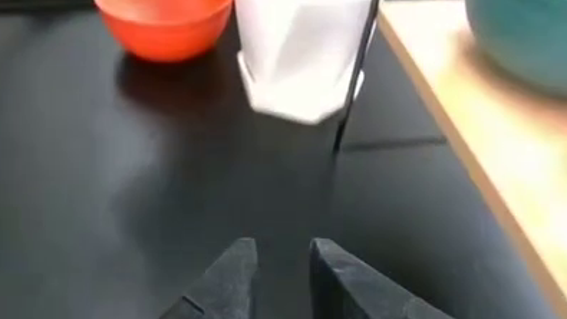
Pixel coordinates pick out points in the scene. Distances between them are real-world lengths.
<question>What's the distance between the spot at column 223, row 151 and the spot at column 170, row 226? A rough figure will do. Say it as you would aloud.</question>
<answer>Ten centimetres.</answer>
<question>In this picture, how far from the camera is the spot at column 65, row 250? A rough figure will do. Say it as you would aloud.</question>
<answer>Thirty-five centimetres.</answer>
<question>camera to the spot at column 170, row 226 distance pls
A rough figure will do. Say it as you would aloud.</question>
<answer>Thirty-seven centimetres.</answer>
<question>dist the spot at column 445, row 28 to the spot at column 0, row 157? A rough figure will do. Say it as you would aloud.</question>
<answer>Thirty-nine centimetres.</answer>
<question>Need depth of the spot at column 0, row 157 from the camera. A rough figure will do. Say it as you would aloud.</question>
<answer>Forty-one centimetres.</answer>
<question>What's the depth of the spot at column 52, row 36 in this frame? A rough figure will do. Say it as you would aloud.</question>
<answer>Fifty-five centimetres.</answer>
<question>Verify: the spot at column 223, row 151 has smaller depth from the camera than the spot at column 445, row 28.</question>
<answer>No.</answer>
